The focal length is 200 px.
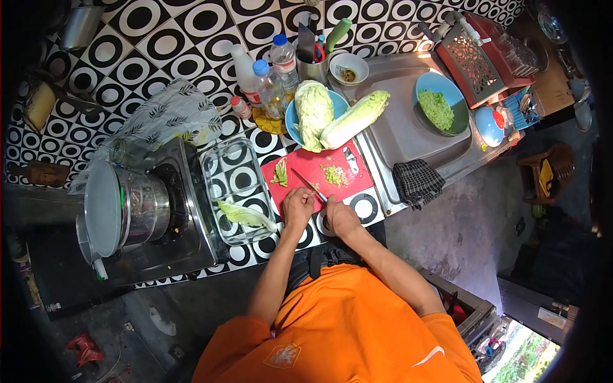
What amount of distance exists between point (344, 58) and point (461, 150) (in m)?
0.557

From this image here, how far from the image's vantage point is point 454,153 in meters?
0.584

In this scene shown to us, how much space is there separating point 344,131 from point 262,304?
0.418 m

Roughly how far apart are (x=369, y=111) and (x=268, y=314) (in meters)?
0.501

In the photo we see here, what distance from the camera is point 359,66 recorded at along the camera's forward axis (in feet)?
1.666

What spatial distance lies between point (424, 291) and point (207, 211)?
563 mm

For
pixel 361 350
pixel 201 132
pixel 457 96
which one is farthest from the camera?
pixel 201 132

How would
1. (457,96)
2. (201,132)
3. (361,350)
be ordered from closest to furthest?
(361,350)
(457,96)
(201,132)

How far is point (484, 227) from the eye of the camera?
1131mm

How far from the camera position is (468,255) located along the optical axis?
120.6 cm

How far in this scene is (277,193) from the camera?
21.56 inches

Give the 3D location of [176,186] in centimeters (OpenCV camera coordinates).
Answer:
(-34.4, 0.2, 44.3)

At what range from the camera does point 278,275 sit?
39.4cm

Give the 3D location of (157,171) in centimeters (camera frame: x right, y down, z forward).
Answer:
(-44.1, -4.3, 46.4)

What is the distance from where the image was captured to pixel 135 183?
11.42 inches

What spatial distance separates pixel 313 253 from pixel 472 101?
77.5 cm

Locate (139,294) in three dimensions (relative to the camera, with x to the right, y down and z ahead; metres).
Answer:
(-1.584, 1.039, 1.139)

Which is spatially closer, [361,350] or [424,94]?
[361,350]

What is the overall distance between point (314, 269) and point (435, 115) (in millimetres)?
535

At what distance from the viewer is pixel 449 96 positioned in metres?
0.445

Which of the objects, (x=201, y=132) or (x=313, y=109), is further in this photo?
(x=201, y=132)

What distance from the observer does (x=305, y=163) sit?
0.549 m
